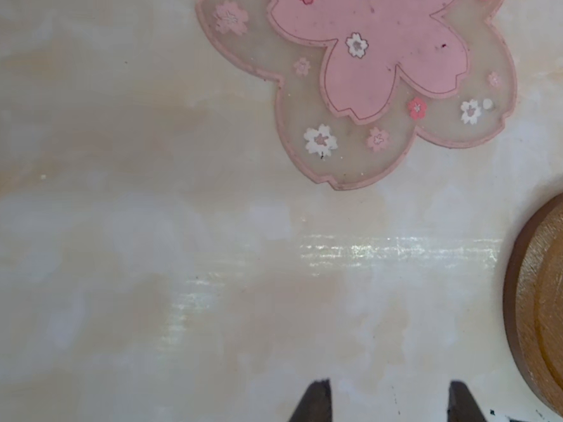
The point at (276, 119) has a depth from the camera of 19.1 centimetres.
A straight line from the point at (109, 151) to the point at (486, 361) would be 18.4 centimetres long.
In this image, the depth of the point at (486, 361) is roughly 18.9 centimetres.
